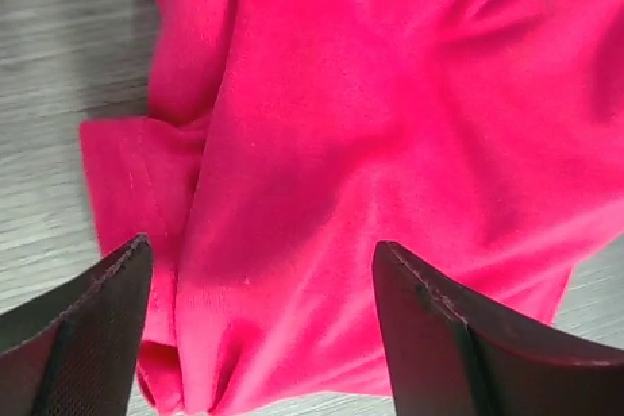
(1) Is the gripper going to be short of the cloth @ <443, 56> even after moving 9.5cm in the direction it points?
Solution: no
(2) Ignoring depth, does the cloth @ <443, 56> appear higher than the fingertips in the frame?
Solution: yes
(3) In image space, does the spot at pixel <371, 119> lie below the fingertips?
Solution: no
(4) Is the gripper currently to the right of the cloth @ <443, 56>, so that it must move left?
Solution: no
